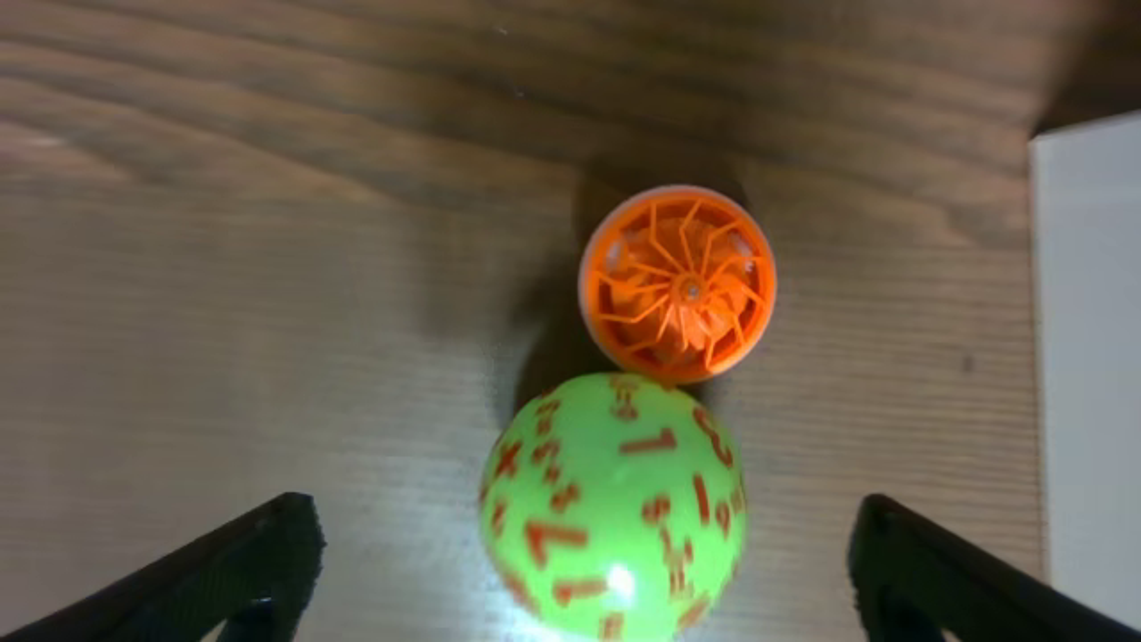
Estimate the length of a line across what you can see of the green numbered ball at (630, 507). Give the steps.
Real size ≈ 5.9 cm
Edges: (482, 507), (744, 507)
Apparent size = 744 − 482 = 262 px
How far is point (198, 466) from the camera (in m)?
0.18
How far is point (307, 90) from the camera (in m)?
0.16
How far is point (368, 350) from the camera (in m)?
0.17
